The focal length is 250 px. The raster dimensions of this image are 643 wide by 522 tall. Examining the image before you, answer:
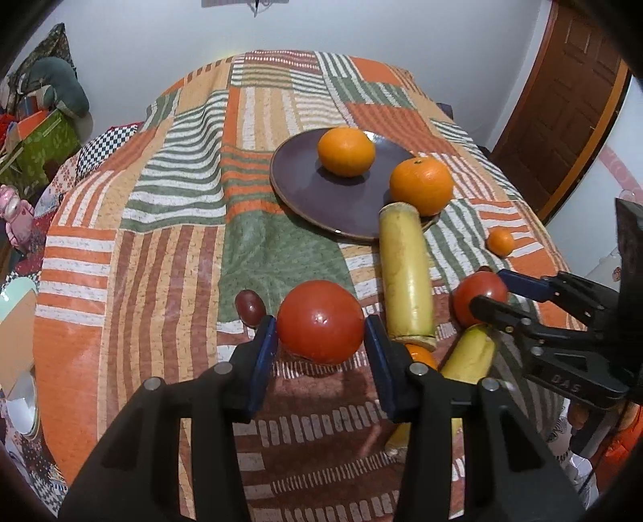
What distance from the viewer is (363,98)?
42.3 cm

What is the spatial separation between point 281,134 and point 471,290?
0.980 feet

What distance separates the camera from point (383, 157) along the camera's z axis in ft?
0.969

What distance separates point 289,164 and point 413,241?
0.162 metres

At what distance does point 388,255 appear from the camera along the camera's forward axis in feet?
0.568

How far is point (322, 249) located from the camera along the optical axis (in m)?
0.209

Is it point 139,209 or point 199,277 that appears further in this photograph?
point 139,209

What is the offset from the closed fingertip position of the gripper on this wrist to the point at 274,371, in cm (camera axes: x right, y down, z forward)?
(-3.1, 3.7, 1.4)

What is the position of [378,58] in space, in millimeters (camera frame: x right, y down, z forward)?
(316, -1130, 1018)

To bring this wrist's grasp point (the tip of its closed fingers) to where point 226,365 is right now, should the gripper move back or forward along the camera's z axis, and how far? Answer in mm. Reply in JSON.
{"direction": "back", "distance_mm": 54}

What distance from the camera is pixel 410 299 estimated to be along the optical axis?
0.504 ft

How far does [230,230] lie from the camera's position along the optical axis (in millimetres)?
213

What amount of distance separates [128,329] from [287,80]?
475mm

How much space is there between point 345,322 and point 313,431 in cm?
7.7

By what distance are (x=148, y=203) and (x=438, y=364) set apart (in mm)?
309

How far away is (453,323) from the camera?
0.176 m

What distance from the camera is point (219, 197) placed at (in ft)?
0.787

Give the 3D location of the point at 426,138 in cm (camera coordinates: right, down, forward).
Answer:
(18.3, -21.2, 37.0)

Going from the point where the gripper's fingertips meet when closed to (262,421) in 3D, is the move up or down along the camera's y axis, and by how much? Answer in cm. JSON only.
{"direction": "down", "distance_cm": 6.1}

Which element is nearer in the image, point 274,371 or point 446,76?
point 274,371

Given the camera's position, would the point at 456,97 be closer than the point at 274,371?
No

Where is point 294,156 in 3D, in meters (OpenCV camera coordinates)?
(-0.032, -0.119, 0.266)

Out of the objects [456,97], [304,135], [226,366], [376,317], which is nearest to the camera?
[226,366]

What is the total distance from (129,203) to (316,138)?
23.8 centimetres

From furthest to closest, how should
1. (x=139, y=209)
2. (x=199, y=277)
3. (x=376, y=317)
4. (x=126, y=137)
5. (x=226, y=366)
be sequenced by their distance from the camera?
(x=126, y=137)
(x=139, y=209)
(x=199, y=277)
(x=376, y=317)
(x=226, y=366)

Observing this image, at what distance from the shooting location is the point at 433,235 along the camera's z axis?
233 mm

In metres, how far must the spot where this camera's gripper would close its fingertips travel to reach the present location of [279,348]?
0.045
